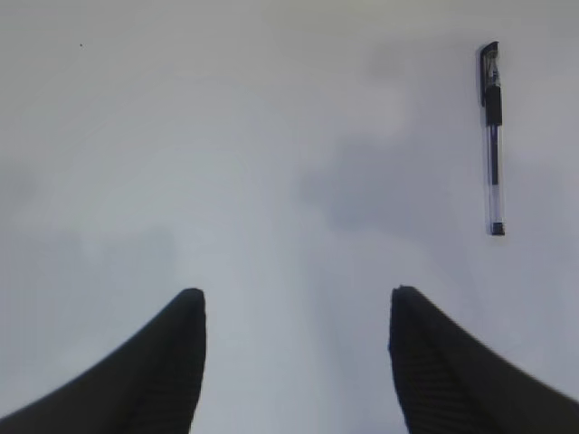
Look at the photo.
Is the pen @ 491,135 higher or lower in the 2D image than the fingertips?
Higher
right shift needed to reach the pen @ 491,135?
Yes
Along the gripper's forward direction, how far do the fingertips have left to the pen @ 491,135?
22.9 centimeters
